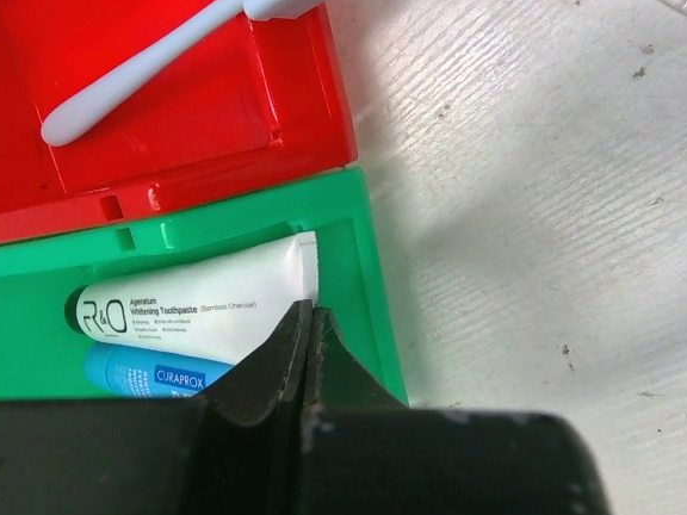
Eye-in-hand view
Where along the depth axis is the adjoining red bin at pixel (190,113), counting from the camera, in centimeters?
19.6 cm
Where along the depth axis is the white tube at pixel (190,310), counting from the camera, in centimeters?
17.1 cm
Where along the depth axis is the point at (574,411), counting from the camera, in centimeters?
18.4 cm
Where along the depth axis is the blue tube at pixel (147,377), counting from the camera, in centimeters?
20.5 cm
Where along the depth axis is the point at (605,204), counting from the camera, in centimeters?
15.8 cm
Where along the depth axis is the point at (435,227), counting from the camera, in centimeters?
18.1 cm
